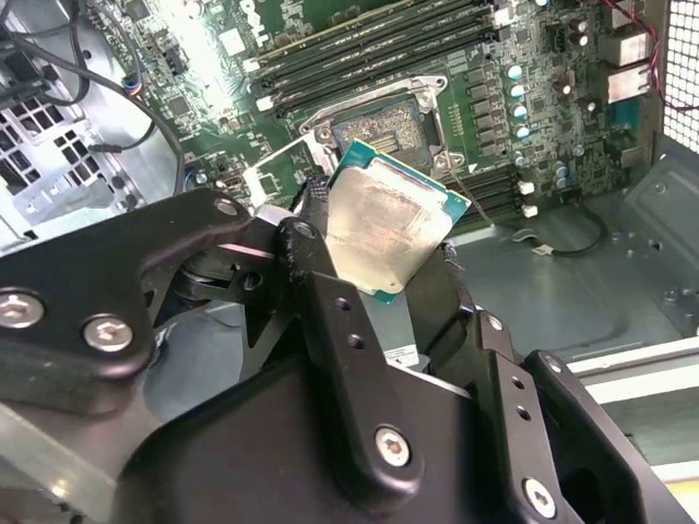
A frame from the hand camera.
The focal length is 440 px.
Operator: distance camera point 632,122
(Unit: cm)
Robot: Around 28.1 centimetres.
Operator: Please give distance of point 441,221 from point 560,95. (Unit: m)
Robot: Around 0.199 metres.
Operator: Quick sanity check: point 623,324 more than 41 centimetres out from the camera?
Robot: No.
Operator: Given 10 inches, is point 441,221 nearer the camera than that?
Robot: Yes.
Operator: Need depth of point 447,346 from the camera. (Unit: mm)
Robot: Around 122 millimetres.
